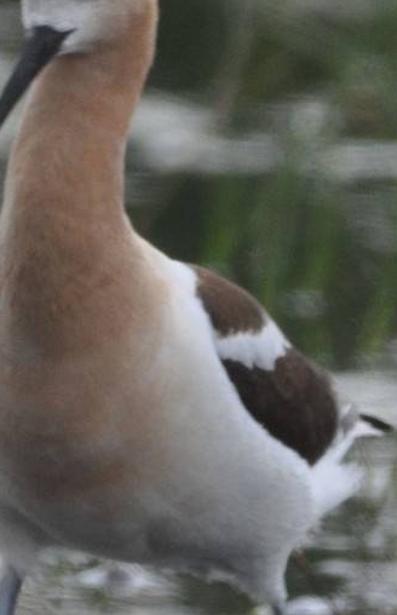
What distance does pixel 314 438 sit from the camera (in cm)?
1148

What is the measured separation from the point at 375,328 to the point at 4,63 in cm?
1268

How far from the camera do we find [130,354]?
957cm

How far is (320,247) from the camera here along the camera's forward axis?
1479 centimetres

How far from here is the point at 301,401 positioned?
11324 mm

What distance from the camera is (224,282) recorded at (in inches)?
423

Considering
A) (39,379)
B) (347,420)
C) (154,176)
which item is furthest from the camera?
(154,176)

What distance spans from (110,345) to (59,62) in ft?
2.17

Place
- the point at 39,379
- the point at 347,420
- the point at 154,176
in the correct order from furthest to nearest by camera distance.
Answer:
the point at 154,176
the point at 347,420
the point at 39,379

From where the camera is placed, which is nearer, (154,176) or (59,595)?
(59,595)

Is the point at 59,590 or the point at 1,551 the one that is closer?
the point at 1,551

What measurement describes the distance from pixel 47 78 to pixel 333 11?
19.1 meters

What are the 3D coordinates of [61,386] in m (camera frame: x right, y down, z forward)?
(-0.23, 0.13, 9.47)

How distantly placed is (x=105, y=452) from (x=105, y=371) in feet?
0.46

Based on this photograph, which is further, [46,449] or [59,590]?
[59,590]

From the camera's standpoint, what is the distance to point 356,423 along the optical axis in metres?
12.3

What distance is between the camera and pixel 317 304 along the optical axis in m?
18.0

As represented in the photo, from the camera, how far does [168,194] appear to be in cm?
1533

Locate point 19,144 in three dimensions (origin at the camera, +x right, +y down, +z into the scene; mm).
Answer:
(-308, -281, 9849)

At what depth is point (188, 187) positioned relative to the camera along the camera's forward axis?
73.0 ft

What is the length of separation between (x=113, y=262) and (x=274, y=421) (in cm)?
134

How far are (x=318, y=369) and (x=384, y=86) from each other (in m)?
2.21

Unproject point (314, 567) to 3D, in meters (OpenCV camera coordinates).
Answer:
(0.26, 0.59, 13.00)
